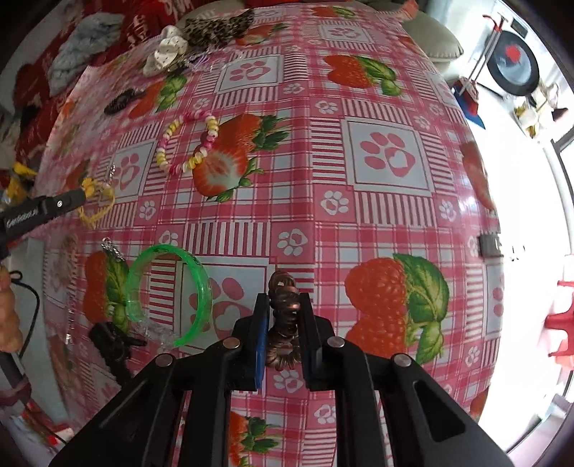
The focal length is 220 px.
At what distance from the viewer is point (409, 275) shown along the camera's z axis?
13.5 centimetres

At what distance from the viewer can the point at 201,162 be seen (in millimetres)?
169

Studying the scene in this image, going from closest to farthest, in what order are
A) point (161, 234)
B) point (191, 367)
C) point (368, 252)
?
point (191, 367)
point (368, 252)
point (161, 234)

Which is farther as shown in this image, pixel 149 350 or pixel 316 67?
pixel 316 67

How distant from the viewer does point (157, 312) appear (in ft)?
0.490

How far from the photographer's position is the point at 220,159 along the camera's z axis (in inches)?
6.58

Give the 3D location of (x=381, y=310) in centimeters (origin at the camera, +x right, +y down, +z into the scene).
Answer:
(6.8, 4.4, 13.3)

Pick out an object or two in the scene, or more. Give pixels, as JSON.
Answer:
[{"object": "copper spiral hair tie", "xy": [283, 316]}]

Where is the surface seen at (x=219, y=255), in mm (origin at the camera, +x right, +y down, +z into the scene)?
(-43, 7, 151)

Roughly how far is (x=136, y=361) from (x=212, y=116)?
23.1cm

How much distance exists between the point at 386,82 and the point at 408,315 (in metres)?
0.233

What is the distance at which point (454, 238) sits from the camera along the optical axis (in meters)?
0.136

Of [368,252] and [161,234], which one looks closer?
[368,252]

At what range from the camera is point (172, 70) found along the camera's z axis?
21.1 centimetres

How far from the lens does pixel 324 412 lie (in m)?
0.121

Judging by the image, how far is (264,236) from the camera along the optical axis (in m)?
0.151

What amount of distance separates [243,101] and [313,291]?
0.602ft

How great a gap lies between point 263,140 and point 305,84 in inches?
3.27
